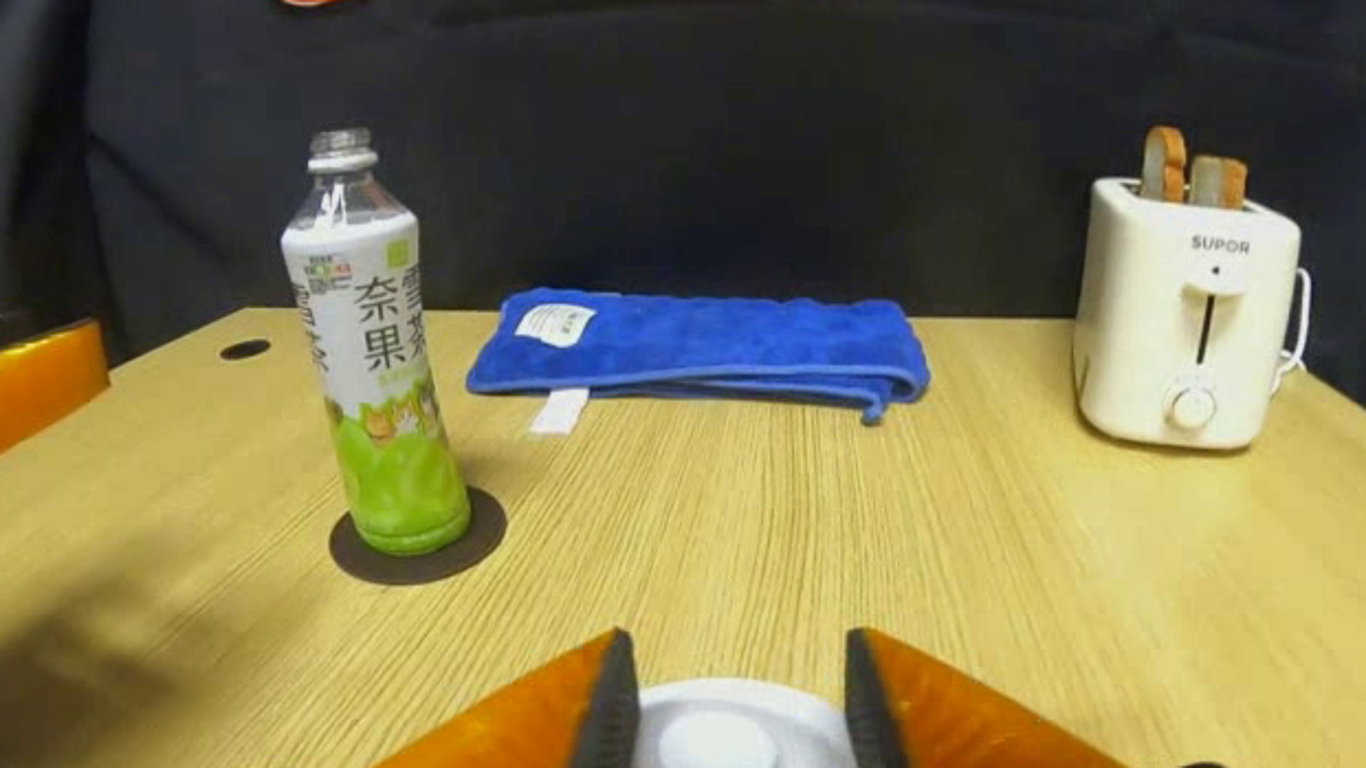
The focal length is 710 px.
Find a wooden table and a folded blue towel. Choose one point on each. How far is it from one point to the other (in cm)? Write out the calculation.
Wooden table: at (988, 555), depth ≈ 29.5 cm
Folded blue towel: at (700, 342), depth ≈ 52.9 cm
Offset across the image ≈ 17.6 cm
Depth offset = 52.9 − 29.5 = 23.4 cm
Total distance = √(offset across the image² + depth offset²) = √(17.6² + 23.4²) = 29.3 cm
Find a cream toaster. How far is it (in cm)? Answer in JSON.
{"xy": [1188, 304], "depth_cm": 34.4}
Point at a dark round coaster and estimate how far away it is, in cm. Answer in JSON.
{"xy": [476, 538], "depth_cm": 31.6}
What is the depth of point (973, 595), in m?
0.267
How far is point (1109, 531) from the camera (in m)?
0.300
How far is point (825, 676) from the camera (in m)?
0.225
